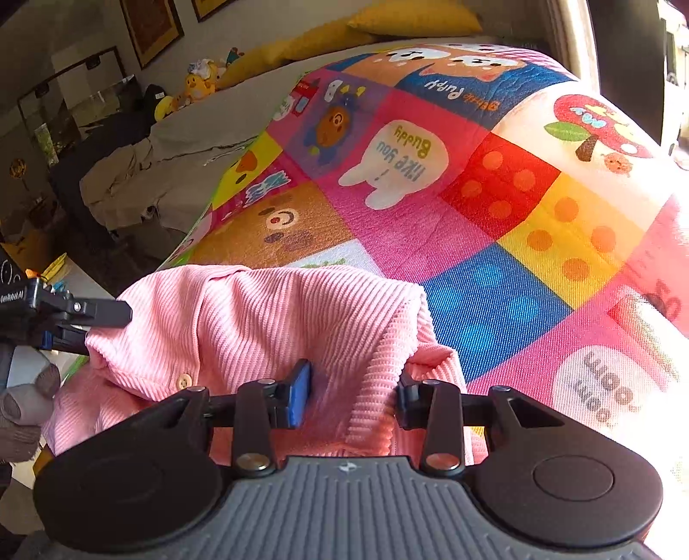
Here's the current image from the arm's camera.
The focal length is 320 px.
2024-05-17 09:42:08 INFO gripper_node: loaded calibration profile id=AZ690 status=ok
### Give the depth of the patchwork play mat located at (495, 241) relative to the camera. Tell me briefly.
25.3 centimeters.

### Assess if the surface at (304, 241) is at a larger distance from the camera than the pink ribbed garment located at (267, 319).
Yes

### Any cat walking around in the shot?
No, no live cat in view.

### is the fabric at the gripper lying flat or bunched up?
It's bunched up and folded over at the jaws.

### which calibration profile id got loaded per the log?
AZ690

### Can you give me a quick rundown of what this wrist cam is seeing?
A black gripper is at the bottom of the frame with a pink ribbed garment at its jaws, and another gripper is visible at the left edge. Behind it is a colourful patchwork mat with cartoon animals and words printed on it. Further back there's a couch with a pale cover, yellow cushions and some soft toys.

